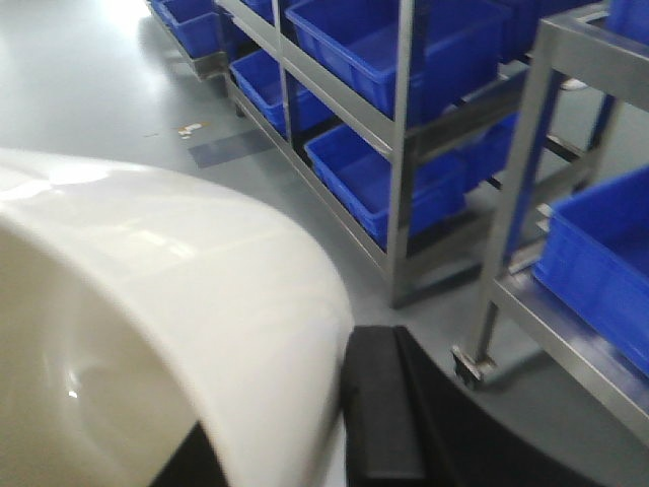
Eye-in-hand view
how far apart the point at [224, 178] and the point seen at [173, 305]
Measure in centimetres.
184.6
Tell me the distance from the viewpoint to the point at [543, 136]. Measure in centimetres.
78.8
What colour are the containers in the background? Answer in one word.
Blue
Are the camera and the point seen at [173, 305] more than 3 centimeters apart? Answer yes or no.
Yes
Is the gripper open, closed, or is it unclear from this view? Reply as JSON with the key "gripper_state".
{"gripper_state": "unclear"}
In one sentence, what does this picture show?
A blurry, rounded cream-white object and some dark parts are close to the camera, with blue bins on metal racks over a grey floor behind them.
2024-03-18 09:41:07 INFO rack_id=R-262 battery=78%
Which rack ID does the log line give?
Rack R-262
